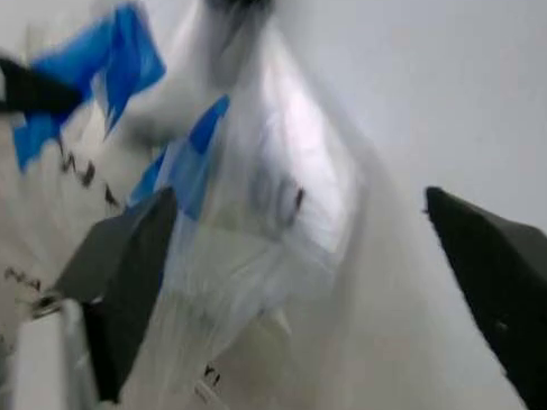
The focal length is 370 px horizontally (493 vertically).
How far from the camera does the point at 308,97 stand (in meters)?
0.31

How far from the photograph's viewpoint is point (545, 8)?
0.27 meters

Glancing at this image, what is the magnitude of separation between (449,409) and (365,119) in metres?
0.22

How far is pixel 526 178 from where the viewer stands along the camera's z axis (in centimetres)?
28.9

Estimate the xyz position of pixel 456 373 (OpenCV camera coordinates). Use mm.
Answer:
(167, 116, 338)

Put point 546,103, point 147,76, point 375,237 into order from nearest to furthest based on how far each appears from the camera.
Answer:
point 147,76
point 546,103
point 375,237

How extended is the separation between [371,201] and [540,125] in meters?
0.14

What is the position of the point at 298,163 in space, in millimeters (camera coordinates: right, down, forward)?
(19, -25, 296)

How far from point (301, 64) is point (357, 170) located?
0.09 metres

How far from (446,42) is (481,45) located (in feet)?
0.08

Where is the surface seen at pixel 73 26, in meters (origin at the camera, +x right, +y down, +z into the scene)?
(-0.259, -0.173, 0.459)

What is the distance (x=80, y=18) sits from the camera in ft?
1.49

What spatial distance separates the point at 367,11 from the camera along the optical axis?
315mm

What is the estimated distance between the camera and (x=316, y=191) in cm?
28.8

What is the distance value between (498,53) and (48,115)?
0.31 metres

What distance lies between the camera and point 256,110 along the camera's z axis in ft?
1.08

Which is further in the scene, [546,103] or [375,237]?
[375,237]

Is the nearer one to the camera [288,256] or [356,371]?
[288,256]

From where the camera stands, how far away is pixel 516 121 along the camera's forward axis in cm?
28.6

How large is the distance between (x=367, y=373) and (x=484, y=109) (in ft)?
0.70

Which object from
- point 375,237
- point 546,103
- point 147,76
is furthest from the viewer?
point 375,237

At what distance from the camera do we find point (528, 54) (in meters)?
0.28

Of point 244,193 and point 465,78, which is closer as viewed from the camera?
point 465,78
